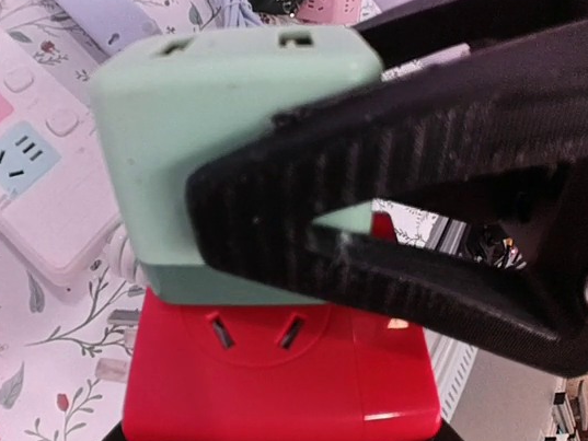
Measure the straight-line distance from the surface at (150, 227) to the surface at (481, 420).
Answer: About 526 mm.
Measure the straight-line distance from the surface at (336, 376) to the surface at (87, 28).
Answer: About 289 mm.
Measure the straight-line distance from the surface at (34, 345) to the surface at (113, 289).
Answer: About 64 mm.
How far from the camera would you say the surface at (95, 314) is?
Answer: About 206 mm.
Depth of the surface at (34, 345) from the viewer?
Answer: About 177 mm.
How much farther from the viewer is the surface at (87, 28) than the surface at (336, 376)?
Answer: About 163 mm.
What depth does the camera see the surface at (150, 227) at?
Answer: About 53 mm.
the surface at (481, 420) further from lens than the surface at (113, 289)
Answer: Yes.
